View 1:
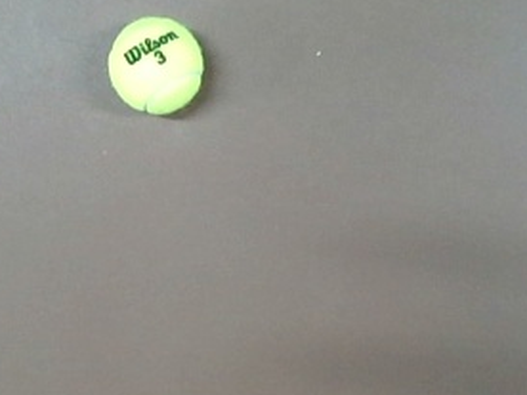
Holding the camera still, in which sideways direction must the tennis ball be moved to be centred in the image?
right
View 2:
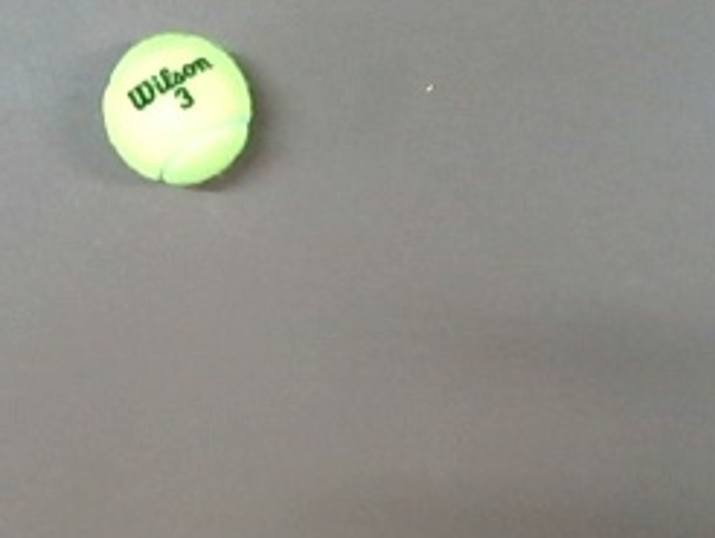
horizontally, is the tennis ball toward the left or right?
left
